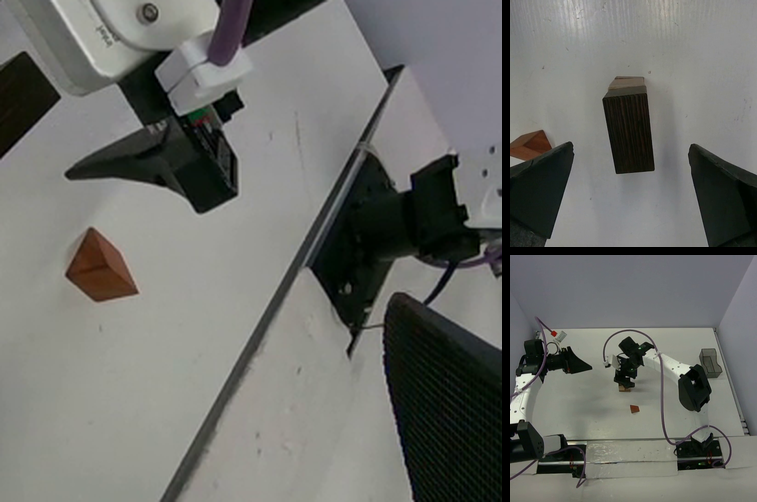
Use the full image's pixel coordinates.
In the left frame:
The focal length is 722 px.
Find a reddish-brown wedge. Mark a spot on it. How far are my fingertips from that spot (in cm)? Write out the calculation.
Where the fingertips would meet: pixel (170, 302), depth ≈ 14.9 cm
Reddish-brown wedge: pixel (102, 267), depth ≈ 43.1 cm
Ahead = object depth − fingertip depth = 43.1 − 14.9 = 28.2 cm
Right of the fingertips ≈ -5.2 cm
Down from the fingertips ≈ 1.3 cm
Total distance = √(ahead² + right² + down²) = √(28.2² + (-5.2)² + 1.3²) = 28.7 cm
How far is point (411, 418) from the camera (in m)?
0.13
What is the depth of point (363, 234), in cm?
69.9
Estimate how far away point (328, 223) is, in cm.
68.5
